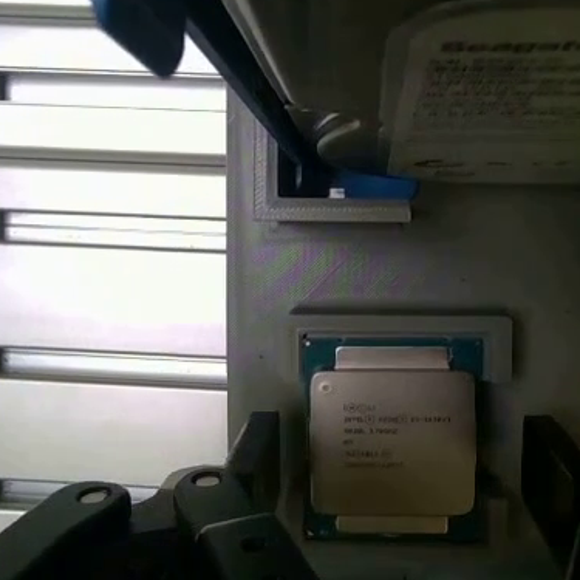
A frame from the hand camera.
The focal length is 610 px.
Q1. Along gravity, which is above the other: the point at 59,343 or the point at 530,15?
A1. It's the point at 530,15.

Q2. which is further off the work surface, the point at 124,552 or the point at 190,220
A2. It's the point at 124,552.

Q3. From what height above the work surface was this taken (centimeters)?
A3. It's 16.6 cm up.

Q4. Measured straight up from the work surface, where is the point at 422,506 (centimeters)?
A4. Its height is 1.7 cm.

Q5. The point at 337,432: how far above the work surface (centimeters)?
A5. It's 1.8 cm up.

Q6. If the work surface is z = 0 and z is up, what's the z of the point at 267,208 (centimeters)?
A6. Its height is 4.0 cm.

